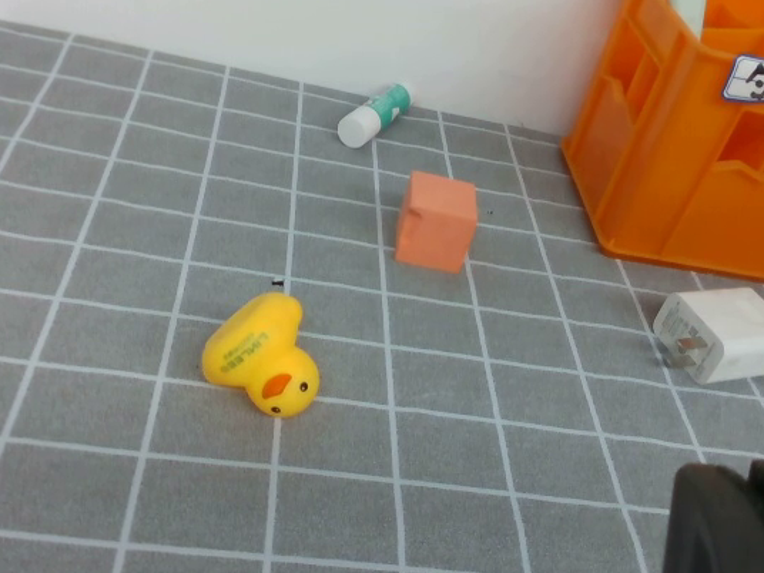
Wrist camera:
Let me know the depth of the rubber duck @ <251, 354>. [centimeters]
33.6 cm
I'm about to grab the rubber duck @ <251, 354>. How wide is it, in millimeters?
44 mm
